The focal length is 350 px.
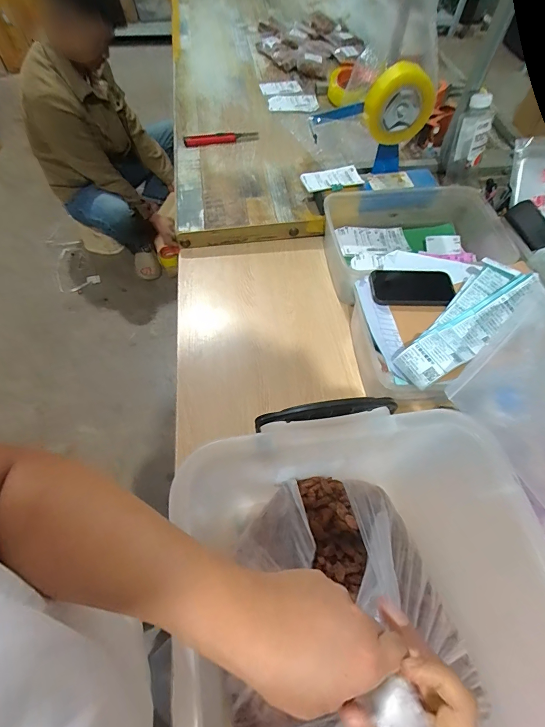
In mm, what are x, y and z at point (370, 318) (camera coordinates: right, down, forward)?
(166, -77, 600)

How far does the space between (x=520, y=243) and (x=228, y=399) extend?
2.157ft

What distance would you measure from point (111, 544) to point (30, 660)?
0.07 metres

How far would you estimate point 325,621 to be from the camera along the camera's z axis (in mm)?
218

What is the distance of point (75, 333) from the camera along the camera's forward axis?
160.3 centimetres

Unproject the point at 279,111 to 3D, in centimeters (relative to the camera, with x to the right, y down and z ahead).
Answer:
(2.1, -73.3, 103.0)

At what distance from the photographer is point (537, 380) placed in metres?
0.49

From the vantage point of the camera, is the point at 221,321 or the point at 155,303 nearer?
the point at 221,321

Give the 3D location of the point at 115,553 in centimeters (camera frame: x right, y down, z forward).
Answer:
(-10.0, 12.1, 22.6)

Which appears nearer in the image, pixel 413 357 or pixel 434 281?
pixel 413 357

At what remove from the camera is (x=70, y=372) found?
1.60 m

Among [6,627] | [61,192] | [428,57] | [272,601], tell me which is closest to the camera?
[6,627]

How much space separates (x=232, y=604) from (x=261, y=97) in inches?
50.09

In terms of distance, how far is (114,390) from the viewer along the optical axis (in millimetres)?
1542

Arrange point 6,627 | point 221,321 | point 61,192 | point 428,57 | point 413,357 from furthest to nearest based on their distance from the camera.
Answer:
1. point 61,192
2. point 428,57
3. point 221,321
4. point 413,357
5. point 6,627

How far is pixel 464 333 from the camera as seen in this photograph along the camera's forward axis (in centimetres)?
55.8

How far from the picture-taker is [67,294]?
1.62m

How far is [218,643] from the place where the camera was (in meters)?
0.21

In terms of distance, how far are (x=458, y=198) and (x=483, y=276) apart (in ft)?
0.95

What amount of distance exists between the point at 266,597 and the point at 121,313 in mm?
1592

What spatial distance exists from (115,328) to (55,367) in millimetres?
346

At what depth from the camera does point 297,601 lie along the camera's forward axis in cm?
22.4

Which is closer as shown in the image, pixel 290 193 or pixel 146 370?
pixel 290 193
